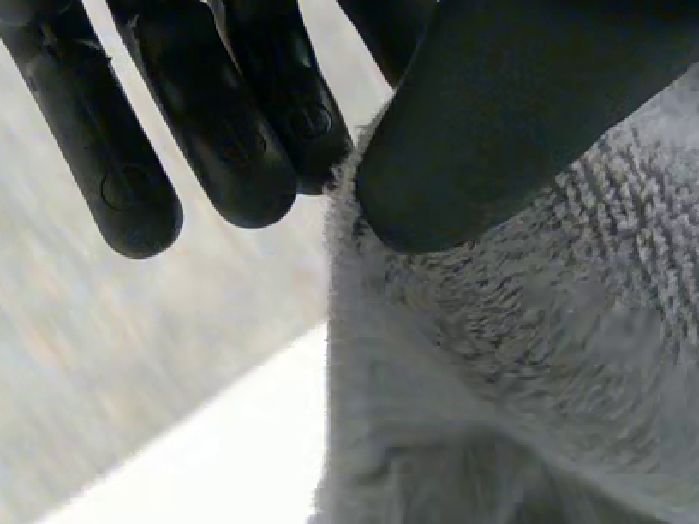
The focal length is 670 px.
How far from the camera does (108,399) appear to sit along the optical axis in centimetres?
64.1

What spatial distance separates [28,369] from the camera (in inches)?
23.91

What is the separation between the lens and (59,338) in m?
0.61

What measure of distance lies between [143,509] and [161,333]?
0.16 meters

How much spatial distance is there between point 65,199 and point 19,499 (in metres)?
0.28

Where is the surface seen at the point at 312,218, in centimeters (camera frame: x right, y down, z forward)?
(-3.9, -4.6, 69.9)

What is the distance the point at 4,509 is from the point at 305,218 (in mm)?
395

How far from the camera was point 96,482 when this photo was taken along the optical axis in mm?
648

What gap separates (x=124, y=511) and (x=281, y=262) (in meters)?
0.27

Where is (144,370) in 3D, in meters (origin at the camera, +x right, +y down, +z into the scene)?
(-0.199, 0.105, 0.651)

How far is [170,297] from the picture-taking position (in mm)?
650

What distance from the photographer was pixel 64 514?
627mm

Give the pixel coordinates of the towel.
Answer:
(639,331)

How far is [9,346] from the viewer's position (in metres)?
0.60

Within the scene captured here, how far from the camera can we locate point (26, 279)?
1.952 ft
